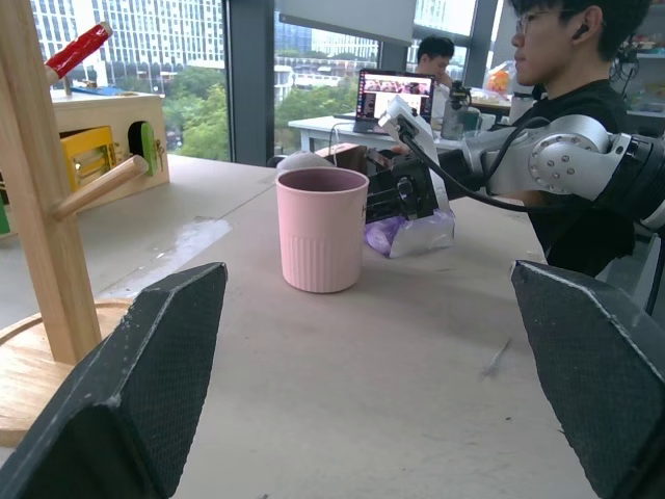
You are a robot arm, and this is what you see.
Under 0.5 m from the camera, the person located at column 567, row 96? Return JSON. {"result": false}
